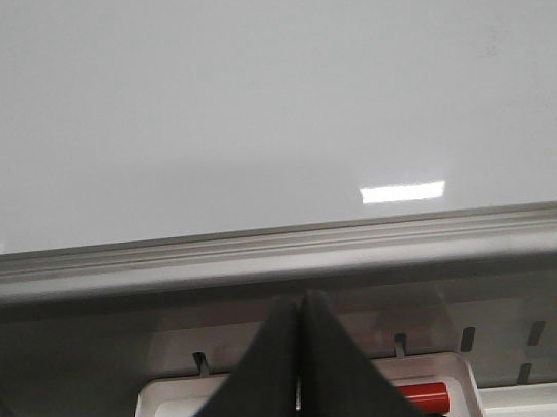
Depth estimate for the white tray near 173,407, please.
314 millimeters

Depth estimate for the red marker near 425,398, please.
299 millimeters

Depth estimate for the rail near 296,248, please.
201 millimeters

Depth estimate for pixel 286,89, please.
196 millimeters

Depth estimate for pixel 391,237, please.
197 millimeters

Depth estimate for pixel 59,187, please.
205 millimeters

